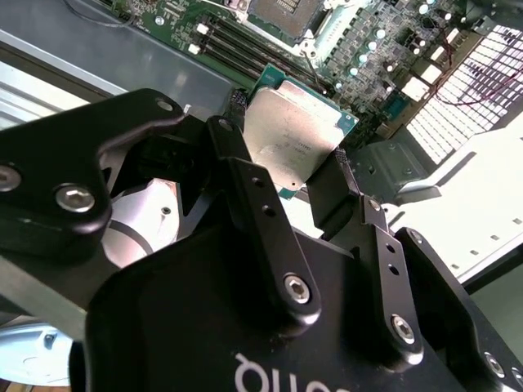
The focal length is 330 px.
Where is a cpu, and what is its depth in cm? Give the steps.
Position in the image: (292, 137)
Edges: (252, 99), (323, 160)
Apparent size = √((323 - 252)² + (160 - 99)²) = 94 px
True size ≈ 4.6 cm
Depth = focal length · true size / apparent size = 330 · 4.6 / 94 = 16.1 cm
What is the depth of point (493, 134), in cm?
22.3
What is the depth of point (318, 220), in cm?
15.1
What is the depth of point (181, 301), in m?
0.062
